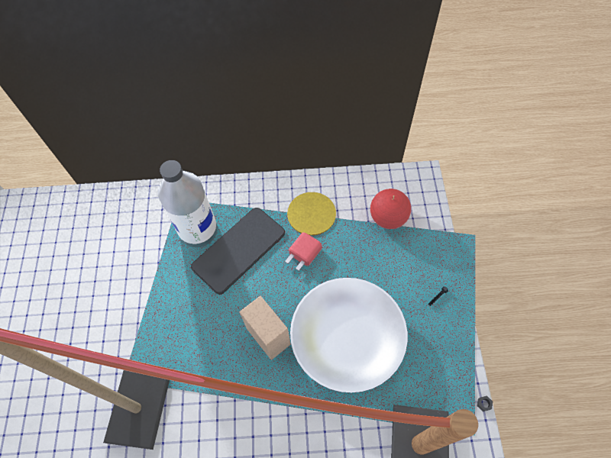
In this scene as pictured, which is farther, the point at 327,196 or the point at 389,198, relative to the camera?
the point at 327,196

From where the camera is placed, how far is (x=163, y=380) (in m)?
0.77

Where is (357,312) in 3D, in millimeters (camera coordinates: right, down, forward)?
(83, 134, 826)

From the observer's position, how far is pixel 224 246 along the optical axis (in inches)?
34.68

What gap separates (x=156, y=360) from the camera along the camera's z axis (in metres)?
0.80

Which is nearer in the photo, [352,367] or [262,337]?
[262,337]

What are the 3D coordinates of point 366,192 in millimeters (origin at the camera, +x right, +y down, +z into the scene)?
(110, -66, 935)

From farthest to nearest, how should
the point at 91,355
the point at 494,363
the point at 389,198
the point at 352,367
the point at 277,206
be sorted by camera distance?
the point at 494,363 → the point at 277,206 → the point at 389,198 → the point at 352,367 → the point at 91,355

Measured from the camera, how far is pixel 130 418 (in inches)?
29.49

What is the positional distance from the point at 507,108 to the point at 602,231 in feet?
1.79

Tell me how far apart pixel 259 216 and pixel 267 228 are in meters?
0.03

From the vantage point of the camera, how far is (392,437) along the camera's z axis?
739 millimetres

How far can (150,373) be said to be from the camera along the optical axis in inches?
17.87

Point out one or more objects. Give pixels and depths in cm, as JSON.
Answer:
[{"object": "bowl", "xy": [348, 335], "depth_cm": 80.9}, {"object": "coaster", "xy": [311, 213], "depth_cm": 91.2}]

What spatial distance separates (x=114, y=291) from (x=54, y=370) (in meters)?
0.36

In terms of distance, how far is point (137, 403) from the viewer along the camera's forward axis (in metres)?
0.74

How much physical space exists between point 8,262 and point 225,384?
60.4 cm

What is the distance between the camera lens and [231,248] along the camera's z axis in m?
0.88
